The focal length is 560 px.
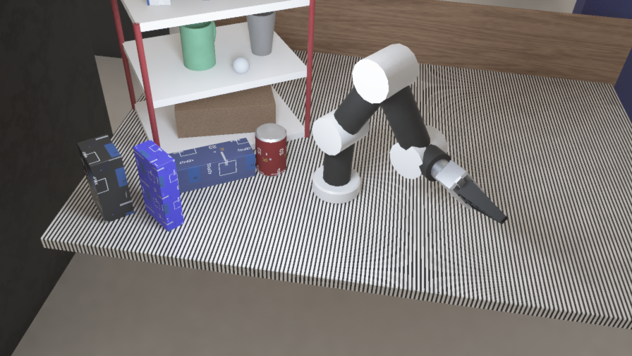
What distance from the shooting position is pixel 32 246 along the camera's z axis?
1755 millimetres

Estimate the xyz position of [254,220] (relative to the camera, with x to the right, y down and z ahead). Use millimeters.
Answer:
(-136, 93, 1243)

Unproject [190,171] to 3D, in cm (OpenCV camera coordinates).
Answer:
(-28.2, -1.5, 127.0)

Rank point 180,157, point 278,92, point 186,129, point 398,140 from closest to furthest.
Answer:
point 398,140
point 180,157
point 186,129
point 278,92

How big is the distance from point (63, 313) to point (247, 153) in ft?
3.224

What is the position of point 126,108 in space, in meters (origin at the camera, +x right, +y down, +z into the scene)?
(-0.926, -0.340, 2.754)

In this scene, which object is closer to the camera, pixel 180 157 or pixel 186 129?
pixel 180 157

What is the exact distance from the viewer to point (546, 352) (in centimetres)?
180.7

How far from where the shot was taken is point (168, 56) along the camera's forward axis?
1.382 m

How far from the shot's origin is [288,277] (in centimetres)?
114.2

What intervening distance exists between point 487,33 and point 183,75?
952 millimetres

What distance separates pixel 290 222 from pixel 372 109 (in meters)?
0.315

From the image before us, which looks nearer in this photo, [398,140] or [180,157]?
[398,140]

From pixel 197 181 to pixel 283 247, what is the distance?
0.886ft

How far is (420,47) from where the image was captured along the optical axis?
1784mm

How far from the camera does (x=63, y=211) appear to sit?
123.7cm

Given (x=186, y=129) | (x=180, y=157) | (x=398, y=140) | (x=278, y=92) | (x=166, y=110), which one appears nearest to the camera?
(x=398, y=140)

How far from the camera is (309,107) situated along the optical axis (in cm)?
142.4

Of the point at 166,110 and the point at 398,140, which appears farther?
the point at 166,110

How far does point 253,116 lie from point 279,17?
503mm

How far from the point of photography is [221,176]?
131.7cm

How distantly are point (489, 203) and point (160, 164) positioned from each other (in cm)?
62.9

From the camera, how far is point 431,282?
112.9 cm
